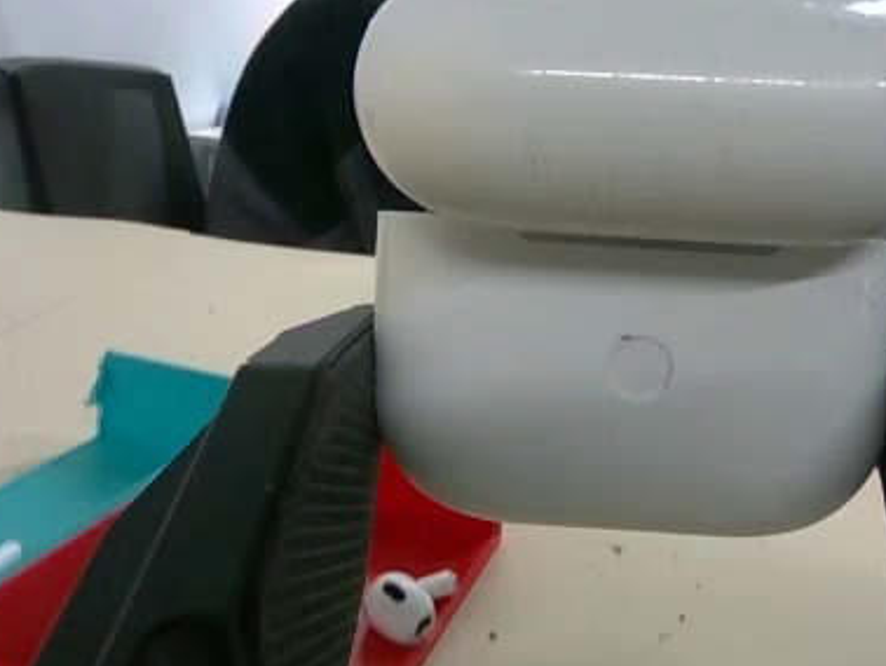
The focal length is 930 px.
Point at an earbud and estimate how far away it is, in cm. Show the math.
Pixel: (401, 603)
Edges: (410, 577), (413, 642)
Apparent span = √((413 − 410)² + (642 − 577)²) = 65 px
Physical span ≈ 2.1 cm
Distance = focal length × physical span ÷ apparent span = 930 × 2.1 ÷ 65 = 30.0 cm
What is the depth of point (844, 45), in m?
0.077
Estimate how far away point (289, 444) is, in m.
0.070
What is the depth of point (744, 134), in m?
0.076
